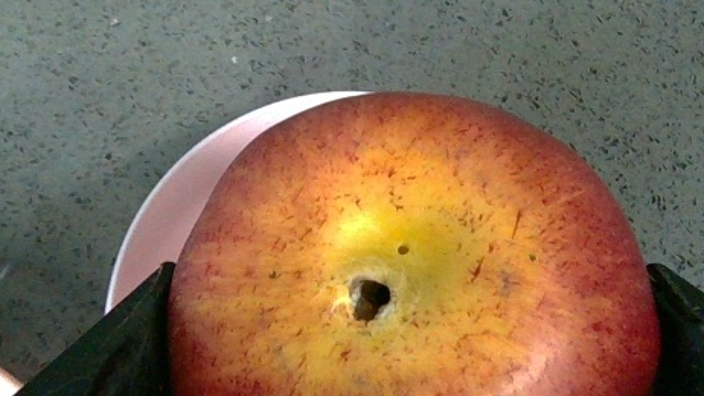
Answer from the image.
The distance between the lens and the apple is 7.1 centimetres.
